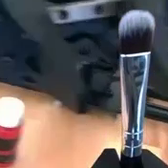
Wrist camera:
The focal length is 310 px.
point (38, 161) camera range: 16.1 inches
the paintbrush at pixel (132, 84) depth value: 3.4 inches
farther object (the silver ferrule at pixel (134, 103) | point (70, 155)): point (70, 155)
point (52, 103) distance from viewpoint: 19.3 inches
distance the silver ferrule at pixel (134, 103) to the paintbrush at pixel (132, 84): 0.2 inches
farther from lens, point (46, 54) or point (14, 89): point (14, 89)
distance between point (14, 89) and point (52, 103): 2.4 inches
